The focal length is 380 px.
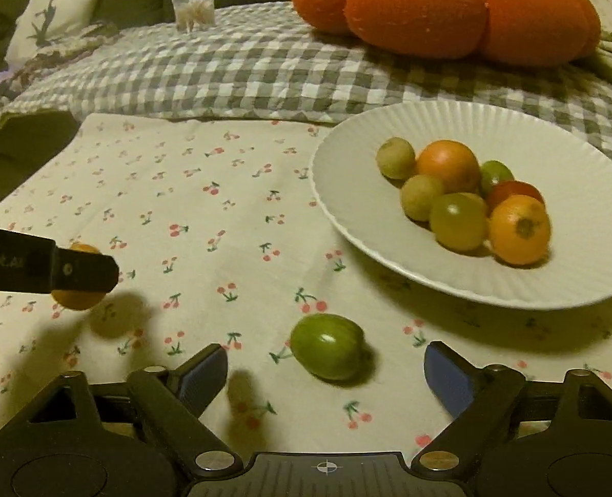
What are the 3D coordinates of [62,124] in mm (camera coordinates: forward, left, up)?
(483, 379, 191)

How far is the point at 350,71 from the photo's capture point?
326 mm

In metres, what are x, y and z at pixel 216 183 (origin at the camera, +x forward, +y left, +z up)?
(0.285, 0.069, 0.050)

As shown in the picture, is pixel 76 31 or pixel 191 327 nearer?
pixel 191 327

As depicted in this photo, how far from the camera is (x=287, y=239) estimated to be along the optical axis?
0.734 feet

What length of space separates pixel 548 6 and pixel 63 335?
441mm

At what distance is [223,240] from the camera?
0.755 feet

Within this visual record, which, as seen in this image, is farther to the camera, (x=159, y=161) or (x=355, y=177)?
(x=159, y=161)

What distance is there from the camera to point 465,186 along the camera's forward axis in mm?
212

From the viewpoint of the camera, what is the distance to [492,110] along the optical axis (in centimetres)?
26.6

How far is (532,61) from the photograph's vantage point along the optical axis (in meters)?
0.268

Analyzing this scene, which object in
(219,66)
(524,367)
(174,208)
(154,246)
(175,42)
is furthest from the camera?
(175,42)

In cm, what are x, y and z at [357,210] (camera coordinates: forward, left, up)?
(19.7, -2.6, 2.0)

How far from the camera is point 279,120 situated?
1.128 ft

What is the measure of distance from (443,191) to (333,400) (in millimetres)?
125

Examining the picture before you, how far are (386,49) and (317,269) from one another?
0.815 feet

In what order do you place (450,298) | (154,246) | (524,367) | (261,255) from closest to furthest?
(524,367) < (450,298) < (261,255) < (154,246)

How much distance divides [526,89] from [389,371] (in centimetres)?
28.8

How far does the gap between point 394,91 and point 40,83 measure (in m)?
0.691

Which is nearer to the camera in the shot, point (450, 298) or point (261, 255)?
point (450, 298)

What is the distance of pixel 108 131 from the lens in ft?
1.304

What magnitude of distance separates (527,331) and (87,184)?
1.200ft

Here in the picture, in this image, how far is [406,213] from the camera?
212 millimetres
